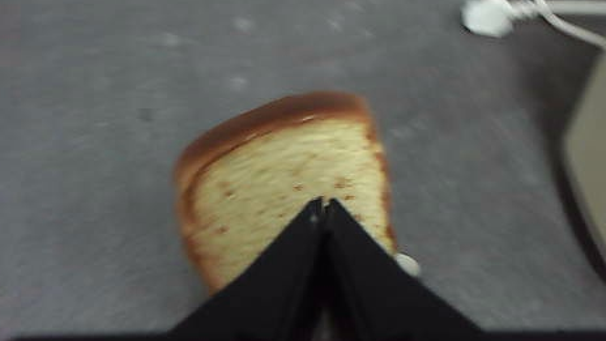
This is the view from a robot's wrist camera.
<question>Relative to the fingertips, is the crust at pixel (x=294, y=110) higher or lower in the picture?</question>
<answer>higher</answer>
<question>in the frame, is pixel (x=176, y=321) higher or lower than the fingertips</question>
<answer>lower</answer>
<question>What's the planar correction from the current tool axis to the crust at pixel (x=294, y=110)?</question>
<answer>left by 0.014 m / down by 0.030 m</answer>
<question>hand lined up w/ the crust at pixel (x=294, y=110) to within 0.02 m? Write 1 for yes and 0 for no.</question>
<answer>0</answer>
